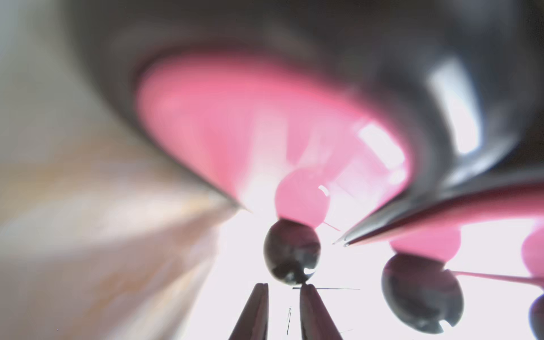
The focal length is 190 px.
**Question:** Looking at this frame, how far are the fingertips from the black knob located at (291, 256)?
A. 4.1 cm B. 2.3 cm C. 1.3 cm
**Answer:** B. 2.3 cm

